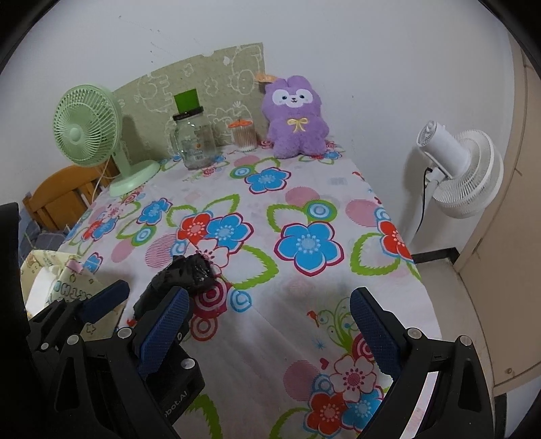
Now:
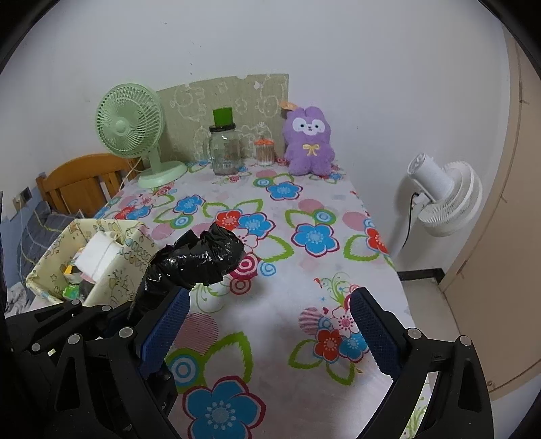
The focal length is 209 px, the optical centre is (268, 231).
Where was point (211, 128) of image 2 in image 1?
[175, 117]
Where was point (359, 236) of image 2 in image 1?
[370, 235]
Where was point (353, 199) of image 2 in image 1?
[358, 182]
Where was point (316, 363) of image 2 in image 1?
[308, 438]
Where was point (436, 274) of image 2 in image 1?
[450, 254]
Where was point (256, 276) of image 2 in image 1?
[224, 311]
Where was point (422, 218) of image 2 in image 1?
[438, 198]
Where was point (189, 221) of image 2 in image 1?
[151, 234]
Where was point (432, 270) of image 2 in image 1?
[445, 250]
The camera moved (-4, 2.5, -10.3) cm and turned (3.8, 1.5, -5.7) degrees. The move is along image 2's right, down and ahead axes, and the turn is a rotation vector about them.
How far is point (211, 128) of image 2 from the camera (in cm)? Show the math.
In image 1: (175, 117)
Lens distortion: too large to triangulate
Estimated depth: about 48.9 cm
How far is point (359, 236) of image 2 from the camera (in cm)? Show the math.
In image 1: (370, 235)
Lens distortion: too large to triangulate
Estimated depth: about 35.0 cm
